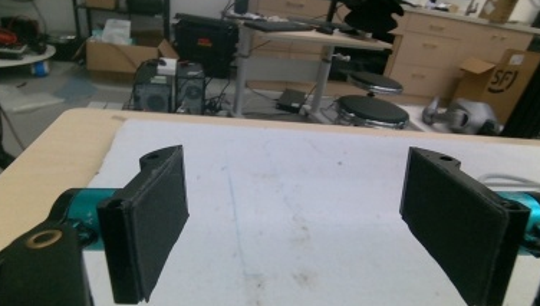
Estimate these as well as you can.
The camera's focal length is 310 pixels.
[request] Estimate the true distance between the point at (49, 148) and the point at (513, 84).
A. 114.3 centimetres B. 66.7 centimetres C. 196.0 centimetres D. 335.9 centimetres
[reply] D. 335.9 centimetres
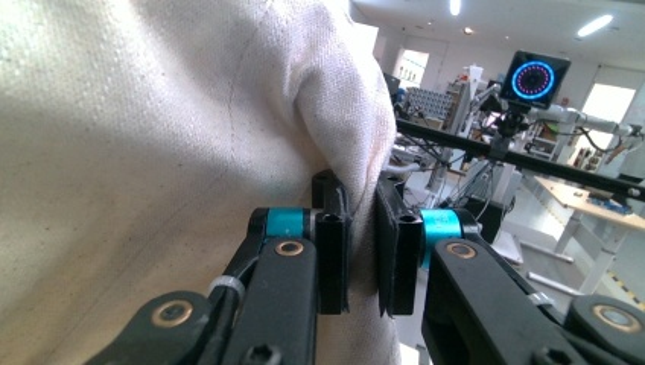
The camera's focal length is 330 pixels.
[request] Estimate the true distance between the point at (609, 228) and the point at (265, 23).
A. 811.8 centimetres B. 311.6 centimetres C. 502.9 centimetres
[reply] B. 311.6 centimetres
